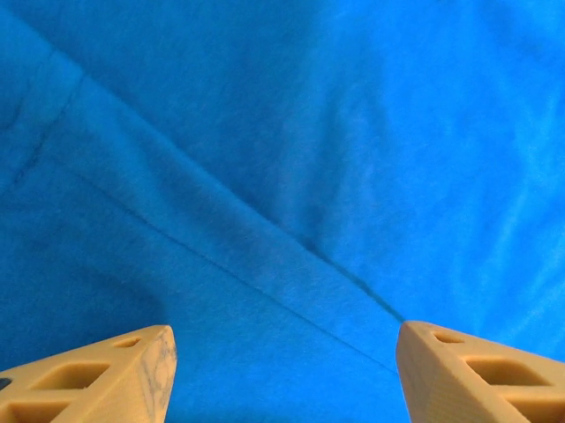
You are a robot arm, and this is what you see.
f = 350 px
Query: How far away from the viewer does the spot at pixel (346, 108) sit? Spell it out.
Result: Twelve centimetres.
Query: Depth reading at the spot at pixel (292, 56)? Spell it out.
Result: Ten centimetres.
Query: What's the z-distance of the spot at pixel (455, 294) from the camera? Spell it out.
Result: Seventeen centimetres.
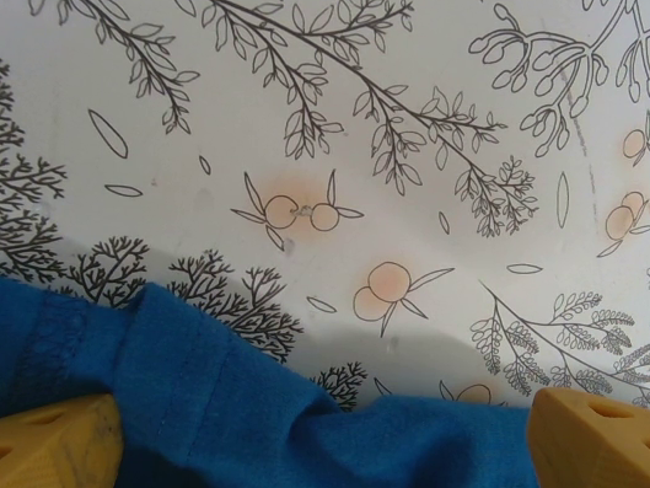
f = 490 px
Query: How far away from the viewer does the spot at pixel (55, 348) sit? Spell it out.
Result: Eight centimetres.
Query: Depth reading at the spot at pixel (143, 191)? Spell it out.
Result: Eight centimetres.
Query: What's the z-distance of the spot at pixel (23, 130) from the camera? Spell it out.
Result: Seven centimetres.
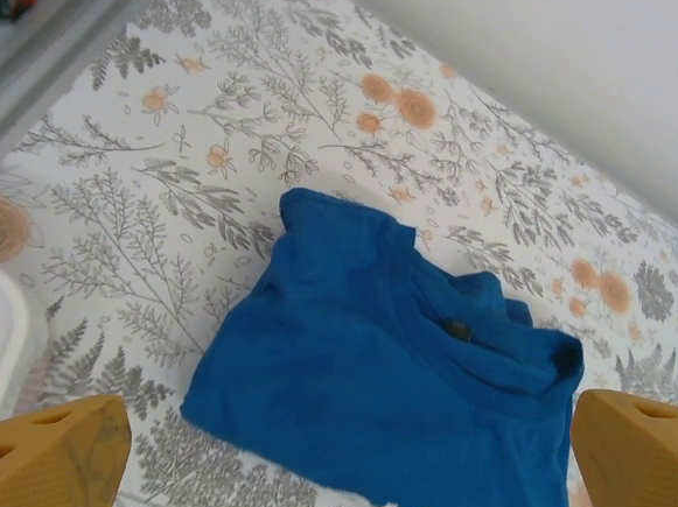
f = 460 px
Query: How far away from the viewer does the spot at pixel (620, 89) sit? Spell it out.
Result: Forty-four centimetres.
Query: Depth reading at the spot at pixel (472, 254)? Spell it out.
Result: Thirty-nine centimetres.
Query: What's the z-distance of the spot at pixel (557, 77) from the camera? Spell it out.
Result: Forty-five centimetres.
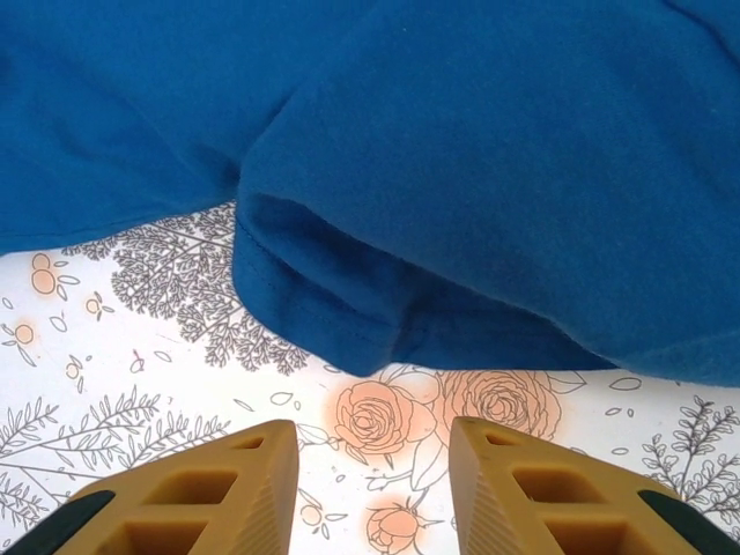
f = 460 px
Query: How far away from the viewer does the spot at pixel (348, 378) sit? Spell it out.
Result: Sixteen centimetres.
Query: Depth reading at the spot at pixel (86, 57)? Spell it out.
Result: Fourteen centimetres.
Query: What's the z-distance of the spot at pixel (248, 176) from the camera? Spell it out.
Result: Twelve centimetres.
